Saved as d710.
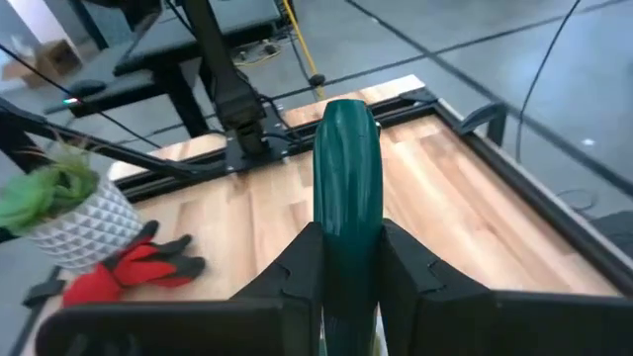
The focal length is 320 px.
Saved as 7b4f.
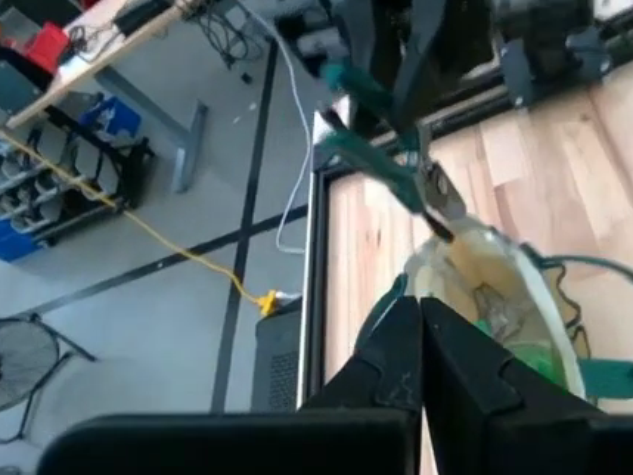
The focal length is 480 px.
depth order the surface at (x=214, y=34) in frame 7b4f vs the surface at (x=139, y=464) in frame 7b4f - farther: The surface at (x=214, y=34) in frame 7b4f.
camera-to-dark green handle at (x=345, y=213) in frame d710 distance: 9.3 cm.
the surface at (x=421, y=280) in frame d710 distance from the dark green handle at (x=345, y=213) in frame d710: 3.3 cm.
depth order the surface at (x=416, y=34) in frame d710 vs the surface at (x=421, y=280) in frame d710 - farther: The surface at (x=416, y=34) in frame d710.
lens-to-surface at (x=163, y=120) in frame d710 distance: 278.6 cm.
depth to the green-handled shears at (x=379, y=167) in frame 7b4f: 22.5 cm.
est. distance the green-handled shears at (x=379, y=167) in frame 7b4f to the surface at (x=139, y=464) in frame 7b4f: 19.9 cm.
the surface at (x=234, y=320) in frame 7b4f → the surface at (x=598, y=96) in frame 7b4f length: 170.0 cm.
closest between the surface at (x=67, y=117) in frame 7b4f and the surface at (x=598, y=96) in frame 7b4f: The surface at (x=598, y=96) in frame 7b4f.
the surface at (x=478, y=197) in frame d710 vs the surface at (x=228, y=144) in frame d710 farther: The surface at (x=228, y=144) in frame d710.
